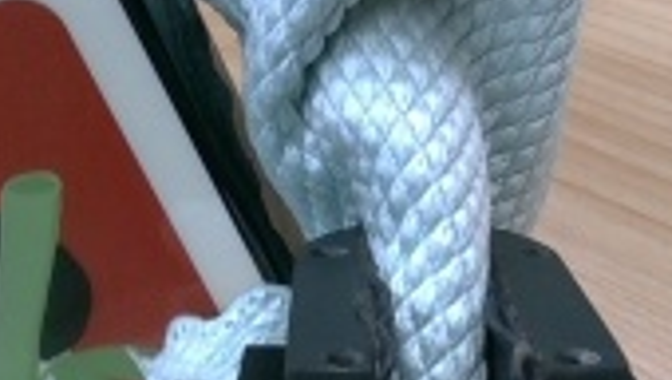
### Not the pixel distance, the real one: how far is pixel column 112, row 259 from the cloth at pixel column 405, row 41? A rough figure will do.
About 2 in

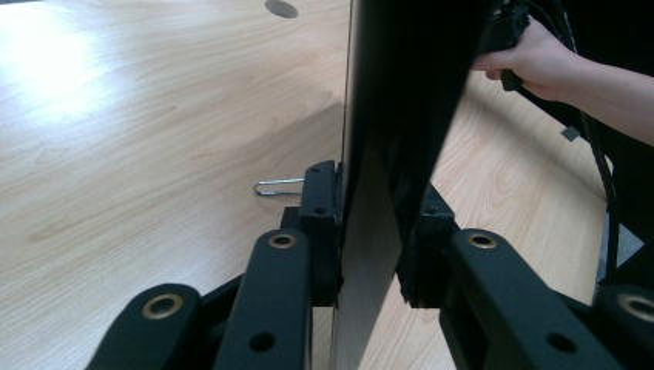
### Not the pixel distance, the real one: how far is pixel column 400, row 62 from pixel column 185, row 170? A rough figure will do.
About 10 in

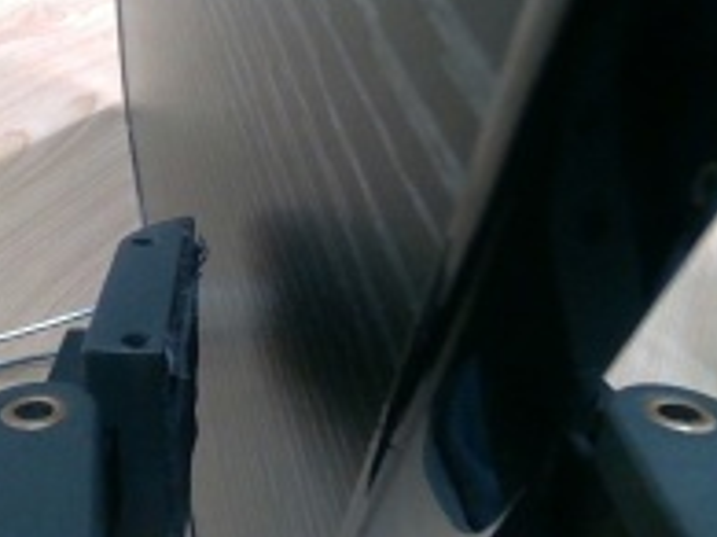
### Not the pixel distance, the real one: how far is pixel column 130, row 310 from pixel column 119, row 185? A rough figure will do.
About 10 in

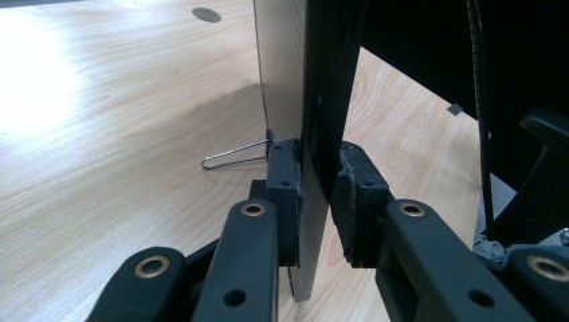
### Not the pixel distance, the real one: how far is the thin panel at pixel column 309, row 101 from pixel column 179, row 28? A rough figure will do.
About 17 in

